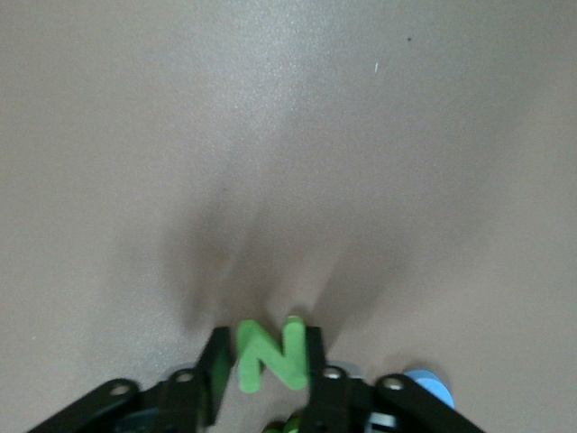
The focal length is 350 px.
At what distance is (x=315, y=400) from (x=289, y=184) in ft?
0.28

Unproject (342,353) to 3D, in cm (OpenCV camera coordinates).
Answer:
(2.4, 6.2, 16.1)

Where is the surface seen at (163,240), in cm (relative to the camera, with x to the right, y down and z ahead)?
(-5.5, 1.0, 15.1)

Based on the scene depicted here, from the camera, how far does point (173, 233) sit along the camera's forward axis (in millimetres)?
151

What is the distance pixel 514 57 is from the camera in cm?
14.9

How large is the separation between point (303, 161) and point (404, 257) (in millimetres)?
62

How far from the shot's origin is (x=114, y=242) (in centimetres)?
15.0

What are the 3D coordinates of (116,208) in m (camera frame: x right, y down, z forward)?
(-0.074, -0.004, 0.149)

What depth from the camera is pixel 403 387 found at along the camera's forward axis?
0.10 meters

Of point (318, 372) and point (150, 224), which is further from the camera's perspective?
point (150, 224)

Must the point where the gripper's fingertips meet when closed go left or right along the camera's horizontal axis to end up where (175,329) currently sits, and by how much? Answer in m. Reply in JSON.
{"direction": "left", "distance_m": 0.041}

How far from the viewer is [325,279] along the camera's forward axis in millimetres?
156

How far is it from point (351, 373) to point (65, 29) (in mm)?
191

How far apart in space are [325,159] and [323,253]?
41mm

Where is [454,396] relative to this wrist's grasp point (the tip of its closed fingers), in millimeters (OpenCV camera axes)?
(90, 26, 2)

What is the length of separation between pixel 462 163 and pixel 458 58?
0.147 feet

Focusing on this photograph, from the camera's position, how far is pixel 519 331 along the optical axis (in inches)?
6.43

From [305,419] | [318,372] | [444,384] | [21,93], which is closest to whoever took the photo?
[305,419]

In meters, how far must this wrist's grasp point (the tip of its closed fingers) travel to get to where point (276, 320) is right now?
0.02

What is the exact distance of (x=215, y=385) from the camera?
5.01 inches

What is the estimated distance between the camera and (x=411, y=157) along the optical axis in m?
0.15

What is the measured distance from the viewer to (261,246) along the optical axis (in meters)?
0.15

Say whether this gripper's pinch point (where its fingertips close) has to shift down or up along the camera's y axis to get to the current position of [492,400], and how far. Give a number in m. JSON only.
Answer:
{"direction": "down", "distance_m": 0.029}

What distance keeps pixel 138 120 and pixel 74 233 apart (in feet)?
0.18

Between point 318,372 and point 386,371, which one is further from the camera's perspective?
point 386,371

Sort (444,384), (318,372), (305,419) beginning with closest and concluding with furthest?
(305,419) → (318,372) → (444,384)
